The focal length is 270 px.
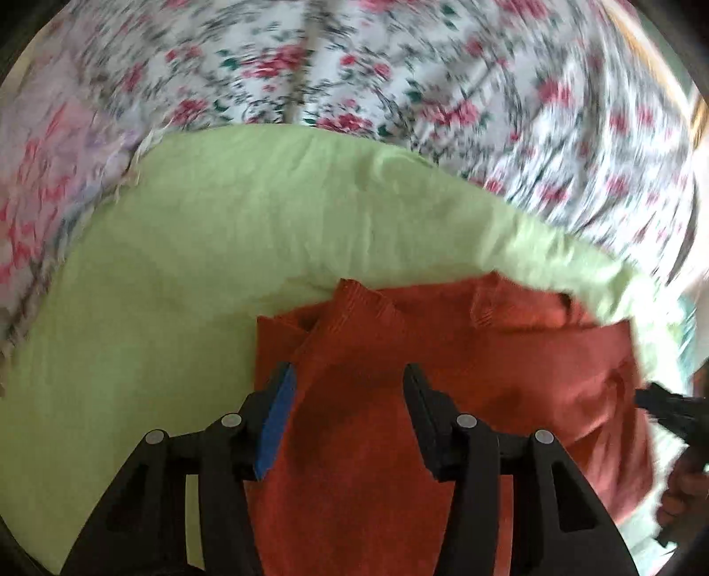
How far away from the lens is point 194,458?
0.06 m

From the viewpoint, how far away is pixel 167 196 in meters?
0.17

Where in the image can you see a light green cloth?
(221, 231)

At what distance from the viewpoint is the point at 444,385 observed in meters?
0.17

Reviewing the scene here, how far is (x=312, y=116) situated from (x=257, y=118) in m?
0.06

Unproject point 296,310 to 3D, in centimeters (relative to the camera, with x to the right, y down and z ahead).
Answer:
(-3.3, 0.9, 17.0)

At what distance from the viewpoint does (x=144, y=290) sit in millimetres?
147

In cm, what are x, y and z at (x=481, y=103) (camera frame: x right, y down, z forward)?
(11.9, -17.4, 18.0)

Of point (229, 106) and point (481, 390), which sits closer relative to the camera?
point (481, 390)

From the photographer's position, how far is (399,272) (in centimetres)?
19.8

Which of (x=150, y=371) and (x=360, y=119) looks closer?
(x=150, y=371)

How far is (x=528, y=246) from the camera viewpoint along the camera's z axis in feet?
0.82

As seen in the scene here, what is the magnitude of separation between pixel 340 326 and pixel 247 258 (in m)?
0.08

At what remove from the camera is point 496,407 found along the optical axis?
16.8 centimetres

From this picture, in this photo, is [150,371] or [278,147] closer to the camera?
[150,371]

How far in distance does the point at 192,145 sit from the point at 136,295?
145 millimetres

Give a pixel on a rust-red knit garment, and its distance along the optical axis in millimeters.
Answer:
(443, 380), 170 millimeters

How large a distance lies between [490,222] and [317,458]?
0.25m

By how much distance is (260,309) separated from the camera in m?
0.17
